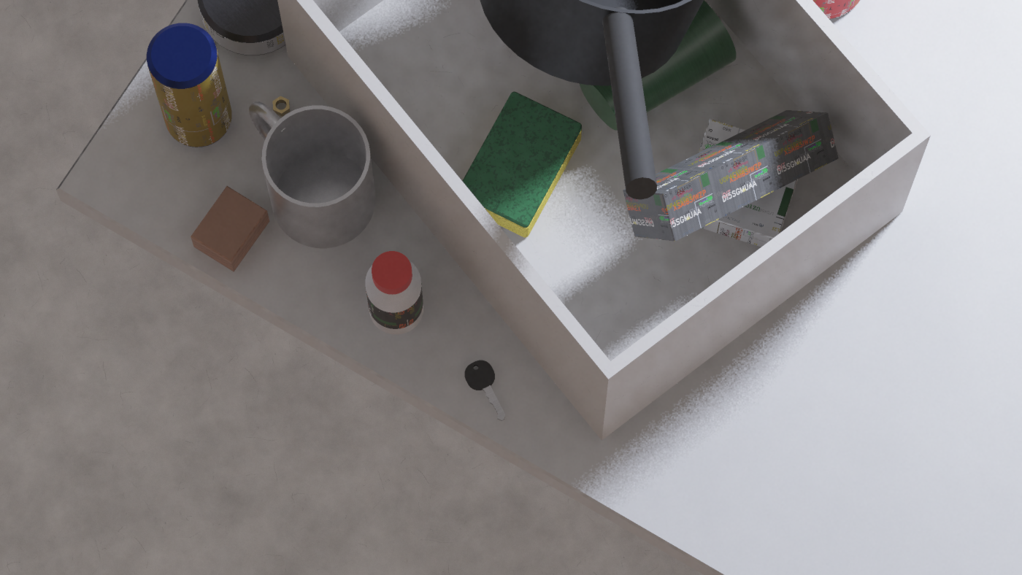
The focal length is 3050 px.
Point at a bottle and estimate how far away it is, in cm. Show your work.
Pixel: (394, 293)
Endpoints: (366, 295), (421, 289)
Apparent size = sqrt((421 - 366)^2 + (295 - 289)^2) = 55 px
True size: about 4.2 cm
Depth = focal length * true size / apparent size = 3050 * 4.2 / 55 = 232.9 cm
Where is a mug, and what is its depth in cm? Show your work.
Pixel: (316, 173)
Endpoints: (266, 181), (370, 156)
Apparent size = sqrt((370 - 266)^2 + (181 - 156)^2) = 107 px
True size: about 8.4 cm
Depth = focal length * true size / apparent size = 3050 * 8.4 / 107 = 239.4 cm
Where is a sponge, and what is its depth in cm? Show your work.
Pixel: (522, 162)
Endpoints: (483, 143), (556, 183)
Apparent size = sqrt((556 - 483)^2 + (183 - 143)^2) = 83 px
True size: about 6.5 cm
Depth = focal length * true size / apparent size = 3050 * 6.5 / 83 = 238.9 cm
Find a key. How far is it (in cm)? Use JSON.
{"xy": [484, 383], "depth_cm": 233.8}
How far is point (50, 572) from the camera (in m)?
3.080
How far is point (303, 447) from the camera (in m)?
3.119
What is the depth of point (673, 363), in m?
2.273
